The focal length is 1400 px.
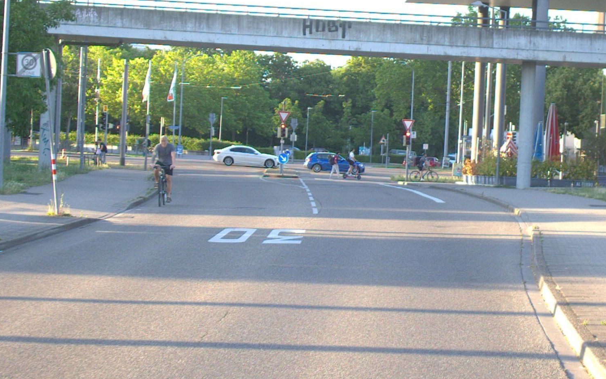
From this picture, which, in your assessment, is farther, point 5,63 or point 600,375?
point 5,63

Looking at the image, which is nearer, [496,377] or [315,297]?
[496,377]

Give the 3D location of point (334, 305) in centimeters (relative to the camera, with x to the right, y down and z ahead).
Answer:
(32, 116, 1409)

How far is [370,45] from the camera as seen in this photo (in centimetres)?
5918

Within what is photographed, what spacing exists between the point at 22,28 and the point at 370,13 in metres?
20.2

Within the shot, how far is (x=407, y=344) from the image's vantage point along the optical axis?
37.5ft

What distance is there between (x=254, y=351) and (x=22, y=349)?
1776mm

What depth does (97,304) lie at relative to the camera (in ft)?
45.5

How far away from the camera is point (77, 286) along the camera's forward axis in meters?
15.7

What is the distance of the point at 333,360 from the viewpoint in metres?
10.4

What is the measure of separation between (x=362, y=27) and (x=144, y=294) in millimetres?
45078

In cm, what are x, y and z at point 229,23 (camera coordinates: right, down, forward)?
(-312, -701, 5912)

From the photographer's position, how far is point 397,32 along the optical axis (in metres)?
59.1

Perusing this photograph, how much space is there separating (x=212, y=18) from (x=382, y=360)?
49.5 m

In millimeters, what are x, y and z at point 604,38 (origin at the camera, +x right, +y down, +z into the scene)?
(12843, -6378, 59222)

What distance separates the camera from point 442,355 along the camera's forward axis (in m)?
10.9

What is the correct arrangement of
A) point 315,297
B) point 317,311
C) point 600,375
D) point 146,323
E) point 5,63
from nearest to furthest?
point 600,375 < point 146,323 < point 317,311 < point 315,297 < point 5,63

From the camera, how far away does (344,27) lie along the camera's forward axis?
59.1 metres

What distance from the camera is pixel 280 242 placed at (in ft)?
76.4

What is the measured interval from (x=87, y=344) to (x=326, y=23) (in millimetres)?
48760

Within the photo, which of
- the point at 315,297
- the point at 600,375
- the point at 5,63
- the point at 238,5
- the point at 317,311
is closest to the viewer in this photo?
the point at 600,375

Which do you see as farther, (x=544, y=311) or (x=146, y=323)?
(x=544, y=311)

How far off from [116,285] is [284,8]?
146 feet
